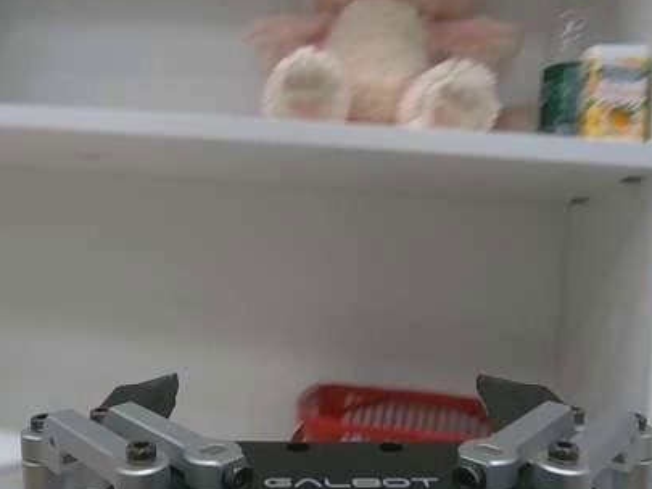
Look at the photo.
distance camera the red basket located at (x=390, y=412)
about 67.2 cm
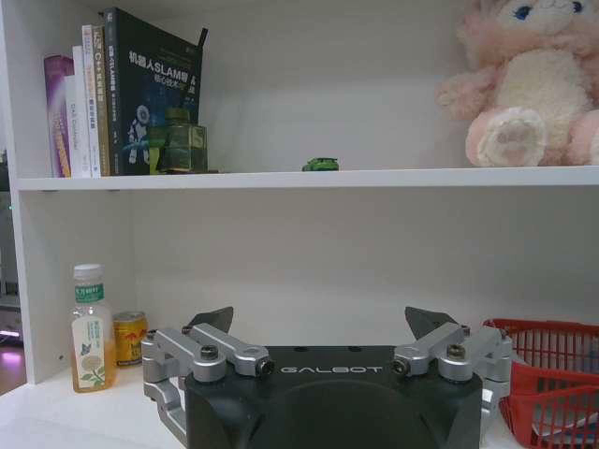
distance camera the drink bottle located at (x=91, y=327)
about 57.6 cm
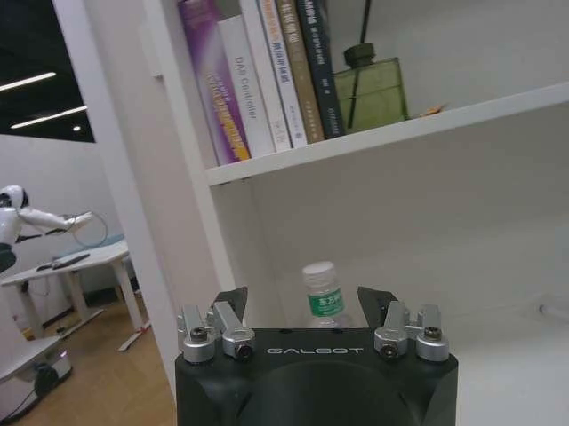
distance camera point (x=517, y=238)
about 59.3 cm
